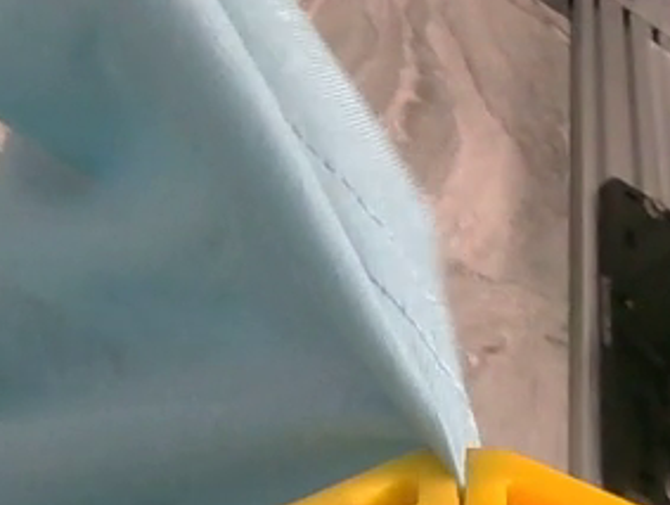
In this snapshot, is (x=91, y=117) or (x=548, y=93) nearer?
(x=91, y=117)

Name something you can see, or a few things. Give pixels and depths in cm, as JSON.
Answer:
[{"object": "t-shirt", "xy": [152, 299], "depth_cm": 13.7}]

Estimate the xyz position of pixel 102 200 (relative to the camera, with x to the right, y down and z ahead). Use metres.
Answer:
(-0.034, -0.008, 0.143)

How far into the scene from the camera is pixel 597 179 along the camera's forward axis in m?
0.539

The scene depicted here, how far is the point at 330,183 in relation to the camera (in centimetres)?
10.2

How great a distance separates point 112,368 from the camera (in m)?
0.150

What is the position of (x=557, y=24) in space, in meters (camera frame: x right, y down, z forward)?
(0.152, -0.155, 0.614)

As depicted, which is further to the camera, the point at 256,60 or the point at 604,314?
the point at 604,314

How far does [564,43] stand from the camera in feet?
1.987

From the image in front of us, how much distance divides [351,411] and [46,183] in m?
0.073

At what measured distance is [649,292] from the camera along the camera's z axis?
17.84 inches

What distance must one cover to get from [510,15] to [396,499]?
54.6cm

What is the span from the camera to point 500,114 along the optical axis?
0.523 m

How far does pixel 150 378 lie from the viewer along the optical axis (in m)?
0.142

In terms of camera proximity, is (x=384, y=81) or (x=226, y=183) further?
(x=384, y=81)

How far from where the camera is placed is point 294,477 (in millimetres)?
120

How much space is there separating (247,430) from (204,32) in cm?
5.0

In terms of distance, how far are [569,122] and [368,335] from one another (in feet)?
1.599
